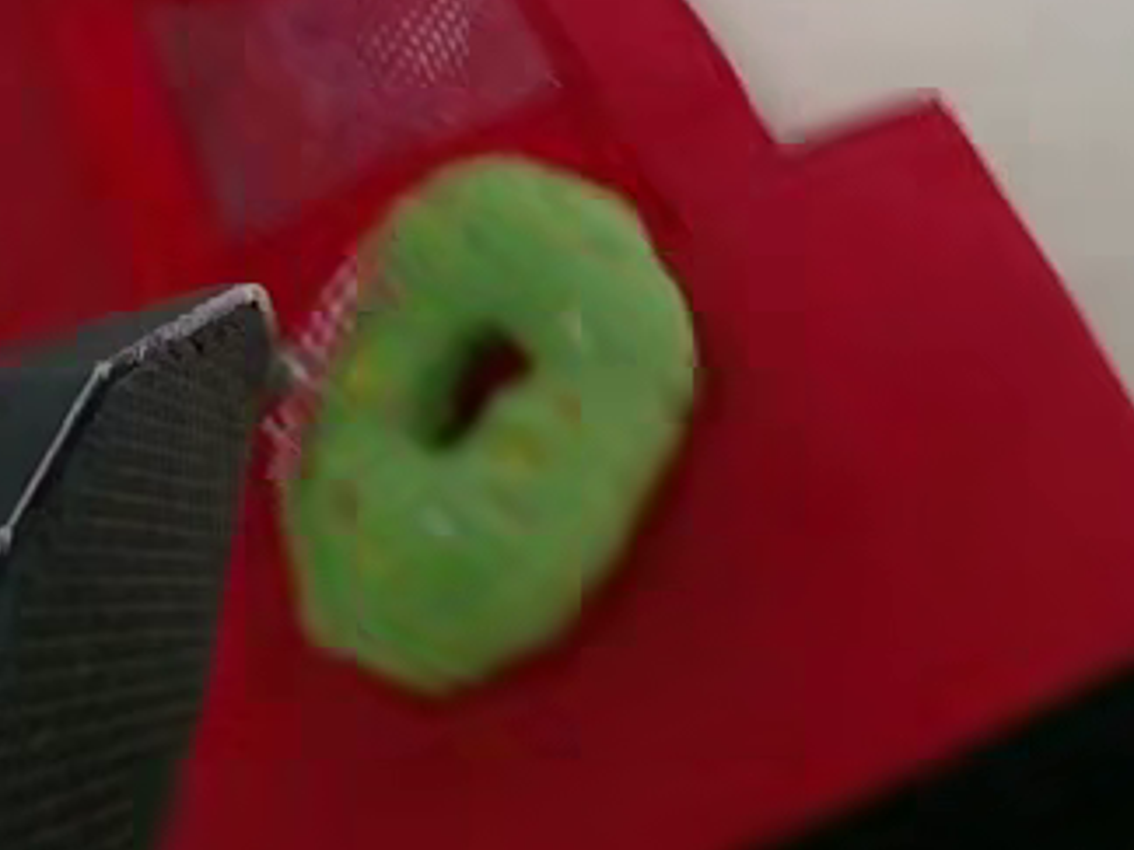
the green plush charm max extent (centimeters) = 9.7
the green plush charm real width (centimeters) = 6.0
the green plush charm z distance from camera (centimeters) = 24.8
